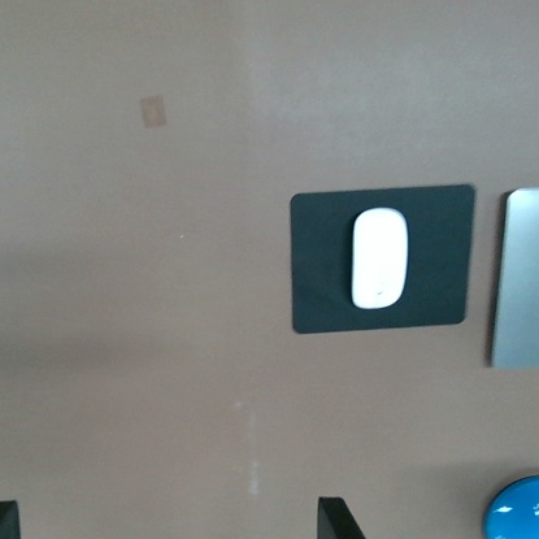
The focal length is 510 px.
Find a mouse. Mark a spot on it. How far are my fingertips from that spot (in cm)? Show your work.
Where the fingertips would meet: pixel (171, 507), depth ≈ 16.4 cm
Mouse: pixel (379, 257), depth ≈ 56.8 cm
Forward = object depth − fingertip depth = 56.8 − 16.4 = 40.4 cm
Right of the fingertips ≈ 21.0 cm
Down from the fingertips ≈ -13.0 cm
Distance = √(forward² + right² + down²) = √(40.4² + 21.0² + (-13.0)²) = 47.4 cm
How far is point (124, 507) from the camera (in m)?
0.666
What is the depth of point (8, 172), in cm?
54.1
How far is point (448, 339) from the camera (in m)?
0.608
